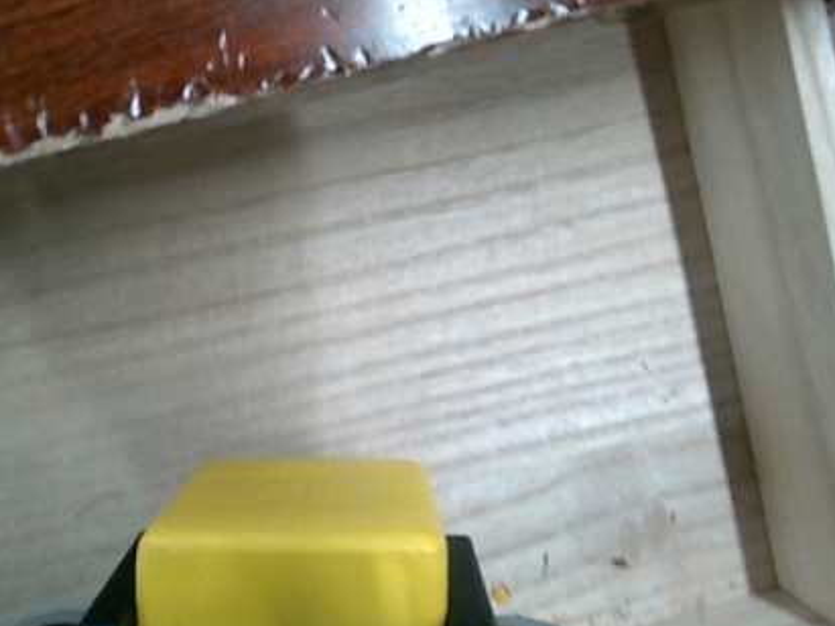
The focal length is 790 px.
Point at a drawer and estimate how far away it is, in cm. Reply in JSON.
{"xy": [555, 267], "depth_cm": 21.8}
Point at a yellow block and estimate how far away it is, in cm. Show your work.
Position in the image: (289, 572)
Opposite edges: (139, 617), (443, 617)
Size in pixels = 443 - 139 = 304 px
Actual size ≈ 4.6 cm
Depth = focal length * actual size / size in pixels = 790 * 4.6 / 304 = 12.0 cm
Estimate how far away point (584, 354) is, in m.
0.22
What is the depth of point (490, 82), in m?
0.21
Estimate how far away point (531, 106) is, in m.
0.21
